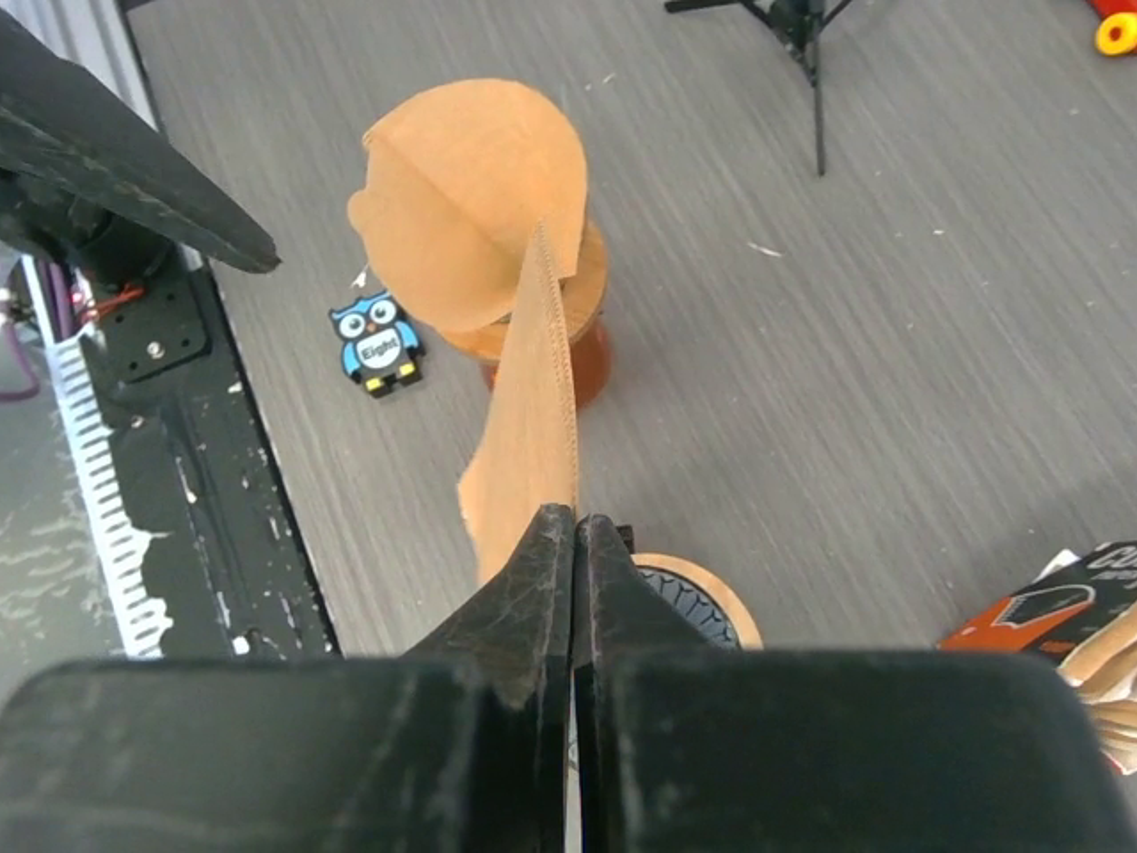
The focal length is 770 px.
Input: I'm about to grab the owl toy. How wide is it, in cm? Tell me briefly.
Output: Roughly 5.2 cm.
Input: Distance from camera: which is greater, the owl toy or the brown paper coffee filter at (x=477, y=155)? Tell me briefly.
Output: Farther: the owl toy
